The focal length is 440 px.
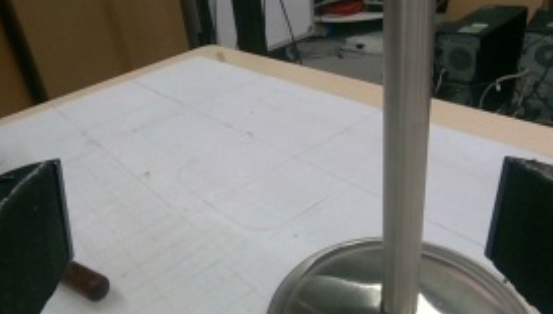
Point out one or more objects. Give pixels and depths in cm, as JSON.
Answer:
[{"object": "pole", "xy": [410, 98], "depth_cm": 18.3}]

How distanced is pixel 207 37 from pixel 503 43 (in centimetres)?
124.3

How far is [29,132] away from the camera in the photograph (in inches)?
22.13

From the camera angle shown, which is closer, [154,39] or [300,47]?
[154,39]

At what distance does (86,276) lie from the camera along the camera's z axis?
284 millimetres

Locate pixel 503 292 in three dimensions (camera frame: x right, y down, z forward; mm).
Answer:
(126, 76, 260)

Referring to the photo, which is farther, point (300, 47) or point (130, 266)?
point (300, 47)

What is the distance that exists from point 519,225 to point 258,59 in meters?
0.673

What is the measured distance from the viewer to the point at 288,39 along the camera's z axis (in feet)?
9.416

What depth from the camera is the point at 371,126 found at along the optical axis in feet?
1.517

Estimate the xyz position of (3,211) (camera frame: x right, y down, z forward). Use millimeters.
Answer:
(-42, 8, 63)

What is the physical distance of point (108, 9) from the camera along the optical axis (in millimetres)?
1903

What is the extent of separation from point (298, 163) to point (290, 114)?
10.8 centimetres

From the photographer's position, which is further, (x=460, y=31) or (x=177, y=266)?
(x=460, y=31)

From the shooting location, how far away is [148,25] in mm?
2073

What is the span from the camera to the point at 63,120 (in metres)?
0.582

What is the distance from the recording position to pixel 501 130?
1.484 feet

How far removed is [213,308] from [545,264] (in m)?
0.221
